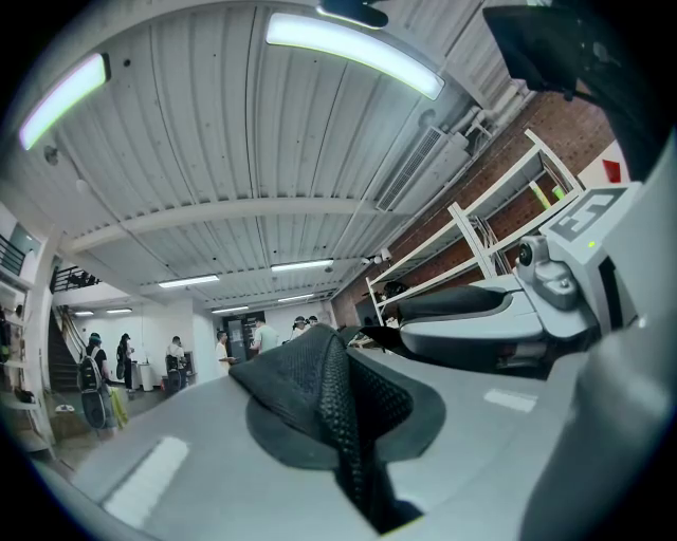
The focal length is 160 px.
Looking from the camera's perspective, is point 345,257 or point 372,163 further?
point 345,257

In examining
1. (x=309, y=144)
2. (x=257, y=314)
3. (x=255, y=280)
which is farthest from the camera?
(x=257, y=314)

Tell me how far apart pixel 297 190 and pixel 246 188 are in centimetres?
61.7

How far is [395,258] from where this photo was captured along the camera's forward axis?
10.270ft

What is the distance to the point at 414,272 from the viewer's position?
2676 mm

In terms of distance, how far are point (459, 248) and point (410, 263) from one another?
73.5cm

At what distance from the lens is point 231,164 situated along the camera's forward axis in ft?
4.175

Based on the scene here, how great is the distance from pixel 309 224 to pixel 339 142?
137.3 cm

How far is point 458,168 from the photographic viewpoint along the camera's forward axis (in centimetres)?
155.7

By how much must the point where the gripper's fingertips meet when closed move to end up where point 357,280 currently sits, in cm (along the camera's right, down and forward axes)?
(58.0, 26.8, 456.3)

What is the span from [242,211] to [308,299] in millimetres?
3843

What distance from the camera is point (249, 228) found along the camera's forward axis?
222.0cm

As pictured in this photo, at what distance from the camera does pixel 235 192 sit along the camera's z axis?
5.234ft

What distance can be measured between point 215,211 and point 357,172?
1.789 metres

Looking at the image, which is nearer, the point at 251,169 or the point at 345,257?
the point at 251,169

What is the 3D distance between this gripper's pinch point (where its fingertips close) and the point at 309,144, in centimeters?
183.0

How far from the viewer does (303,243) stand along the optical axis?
3029 mm

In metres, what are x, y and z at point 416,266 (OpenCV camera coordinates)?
(1.365, -0.049, 2.592)

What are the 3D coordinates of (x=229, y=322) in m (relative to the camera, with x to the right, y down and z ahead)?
(-3.472, 1.716, 4.445)

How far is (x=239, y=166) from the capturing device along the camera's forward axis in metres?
1.330

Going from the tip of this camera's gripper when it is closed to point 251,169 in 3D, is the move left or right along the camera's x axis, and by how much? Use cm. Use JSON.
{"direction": "left", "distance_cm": 91.5}

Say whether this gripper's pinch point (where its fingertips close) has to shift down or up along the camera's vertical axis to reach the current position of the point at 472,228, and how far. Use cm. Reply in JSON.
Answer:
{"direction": "up", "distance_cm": 43.1}

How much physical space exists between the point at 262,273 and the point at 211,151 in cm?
290.5

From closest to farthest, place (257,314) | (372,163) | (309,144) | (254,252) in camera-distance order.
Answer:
(309,144), (372,163), (254,252), (257,314)

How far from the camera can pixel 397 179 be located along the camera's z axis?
176.5 centimetres

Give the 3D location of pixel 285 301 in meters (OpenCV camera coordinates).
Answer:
(-1.637, 1.013, 4.859)

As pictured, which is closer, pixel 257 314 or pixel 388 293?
pixel 388 293
